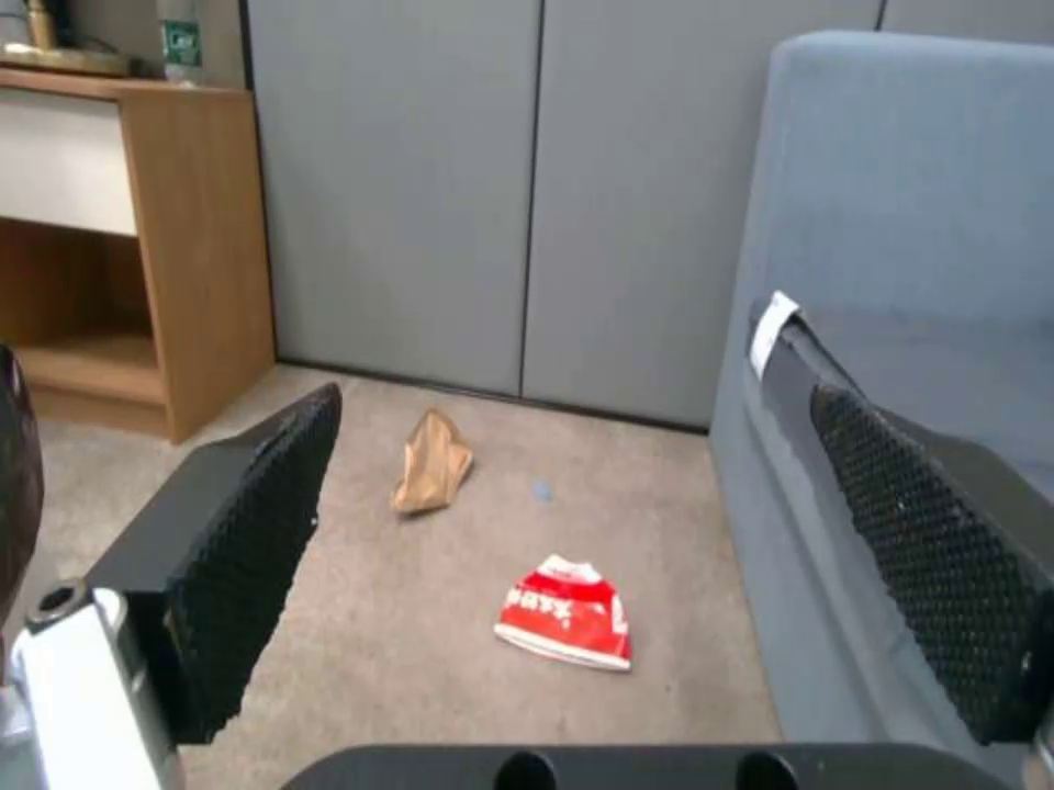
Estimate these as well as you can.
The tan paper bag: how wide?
around 114 mm
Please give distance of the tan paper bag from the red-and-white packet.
around 351 mm
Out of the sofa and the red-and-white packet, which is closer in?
the red-and-white packet
